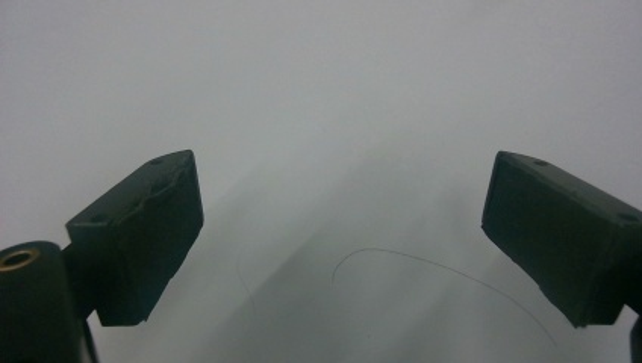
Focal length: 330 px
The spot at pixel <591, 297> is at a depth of 2.6 inches.
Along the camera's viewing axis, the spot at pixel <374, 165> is 5.4 inches out.
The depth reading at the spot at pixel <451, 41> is 6.8 inches.
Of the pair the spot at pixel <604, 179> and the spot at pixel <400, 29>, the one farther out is the spot at pixel <400, 29>.
